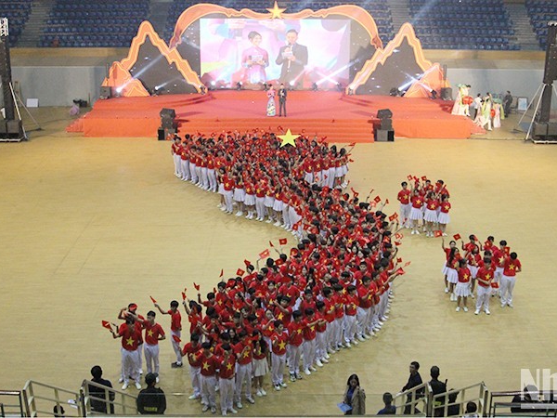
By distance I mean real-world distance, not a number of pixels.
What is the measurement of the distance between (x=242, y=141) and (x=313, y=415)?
13.3 m

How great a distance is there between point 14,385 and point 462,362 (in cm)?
715

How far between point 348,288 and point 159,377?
3387mm

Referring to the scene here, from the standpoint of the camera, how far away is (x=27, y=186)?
22924 millimetres

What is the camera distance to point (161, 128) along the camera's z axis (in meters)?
28.5

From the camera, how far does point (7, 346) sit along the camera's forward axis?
1340 cm

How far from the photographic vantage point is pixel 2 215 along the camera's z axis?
799 inches

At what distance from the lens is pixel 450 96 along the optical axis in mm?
32817

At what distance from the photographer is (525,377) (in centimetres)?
1234

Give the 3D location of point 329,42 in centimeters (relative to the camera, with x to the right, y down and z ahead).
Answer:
(215, -706, 3310)

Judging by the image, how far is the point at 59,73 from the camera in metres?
36.0

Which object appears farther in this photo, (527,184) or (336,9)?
(336,9)

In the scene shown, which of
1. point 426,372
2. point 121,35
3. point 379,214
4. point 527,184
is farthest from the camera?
point 121,35

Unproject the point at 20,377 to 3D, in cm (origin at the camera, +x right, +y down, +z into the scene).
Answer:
(-405, 265, 1246)

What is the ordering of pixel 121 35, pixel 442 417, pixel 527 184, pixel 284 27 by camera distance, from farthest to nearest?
pixel 121 35, pixel 284 27, pixel 527 184, pixel 442 417

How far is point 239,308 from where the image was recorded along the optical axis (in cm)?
1236

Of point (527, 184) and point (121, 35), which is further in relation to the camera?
point (121, 35)

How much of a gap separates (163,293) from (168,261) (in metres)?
1.68

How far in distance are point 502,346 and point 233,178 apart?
8748 mm

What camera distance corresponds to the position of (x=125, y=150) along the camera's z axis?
27165 mm

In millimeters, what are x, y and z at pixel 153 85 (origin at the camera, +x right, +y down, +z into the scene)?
(-5267, -5194, 33248)

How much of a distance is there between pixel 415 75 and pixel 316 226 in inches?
744

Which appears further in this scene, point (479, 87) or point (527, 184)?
point (479, 87)
